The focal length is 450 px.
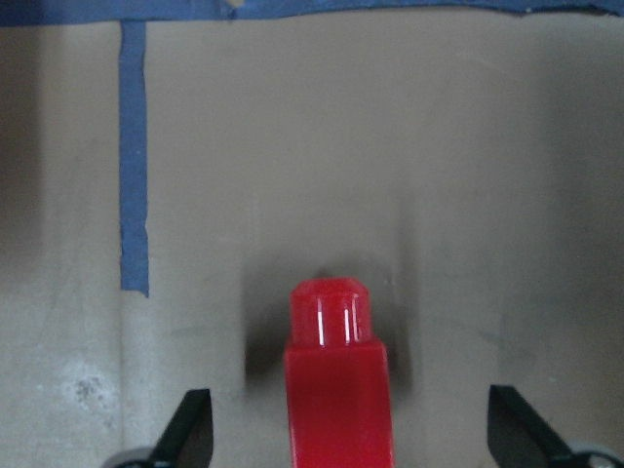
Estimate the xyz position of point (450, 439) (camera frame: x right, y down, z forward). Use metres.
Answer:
(0.051, 0.077, 0.169)

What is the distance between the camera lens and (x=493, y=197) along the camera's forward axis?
0.561ft

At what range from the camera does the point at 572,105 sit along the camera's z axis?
6.77 inches

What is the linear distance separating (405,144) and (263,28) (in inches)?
2.70

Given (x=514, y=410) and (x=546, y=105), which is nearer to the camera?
(x=514, y=410)

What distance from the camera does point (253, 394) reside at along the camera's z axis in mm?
168

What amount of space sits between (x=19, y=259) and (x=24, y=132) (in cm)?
4.8

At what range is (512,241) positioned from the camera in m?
0.171

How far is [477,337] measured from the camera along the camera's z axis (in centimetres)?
17.0

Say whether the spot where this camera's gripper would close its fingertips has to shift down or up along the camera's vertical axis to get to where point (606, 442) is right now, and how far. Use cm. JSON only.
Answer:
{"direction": "down", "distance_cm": 2.1}

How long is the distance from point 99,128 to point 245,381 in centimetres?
10.9

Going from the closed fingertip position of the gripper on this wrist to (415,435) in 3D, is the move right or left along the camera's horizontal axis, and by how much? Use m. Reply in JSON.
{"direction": "right", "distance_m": 0.026}

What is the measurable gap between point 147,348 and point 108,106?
0.091 meters

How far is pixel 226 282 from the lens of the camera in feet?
0.553

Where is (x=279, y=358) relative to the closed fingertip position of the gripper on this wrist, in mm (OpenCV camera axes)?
(-25, -11, 8)

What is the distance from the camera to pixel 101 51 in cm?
16.9

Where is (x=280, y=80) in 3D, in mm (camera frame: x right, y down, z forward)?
(-13, -58, 170)

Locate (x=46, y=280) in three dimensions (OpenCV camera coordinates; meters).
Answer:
(-0.099, 0.017, 0.167)

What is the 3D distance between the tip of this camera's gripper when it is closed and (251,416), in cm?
3.7

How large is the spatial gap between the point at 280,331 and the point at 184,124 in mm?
85

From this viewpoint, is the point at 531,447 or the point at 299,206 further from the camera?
the point at 299,206

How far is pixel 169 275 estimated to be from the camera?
168 mm

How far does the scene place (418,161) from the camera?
6.71 inches

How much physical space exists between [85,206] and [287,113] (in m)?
0.082

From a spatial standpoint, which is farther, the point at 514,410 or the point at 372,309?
the point at 372,309
